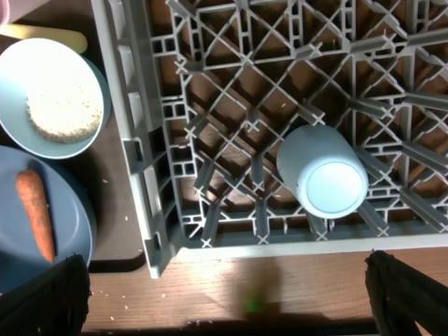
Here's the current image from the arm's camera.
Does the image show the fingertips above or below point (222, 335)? In the image, the fingertips are above point (222, 335).
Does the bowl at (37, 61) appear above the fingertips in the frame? Yes.
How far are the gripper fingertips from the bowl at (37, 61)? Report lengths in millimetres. Measured at the fingertips, my distance to the bowl at (37, 61) is 328 mm.
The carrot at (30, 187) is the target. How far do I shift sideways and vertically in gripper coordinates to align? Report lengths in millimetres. The alignment correction needed for the carrot at (30, 187) in the tool frame is 229 mm to the left and 101 mm down.
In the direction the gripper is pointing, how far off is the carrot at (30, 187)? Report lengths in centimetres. Along where the gripper points, the separation between its tips and the carrot at (30, 187) is 24.6 cm.
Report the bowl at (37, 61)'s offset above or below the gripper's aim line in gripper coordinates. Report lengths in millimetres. The gripper's vertical error to the bowl at (37, 61), expressed in its own frame, is 41 mm up.
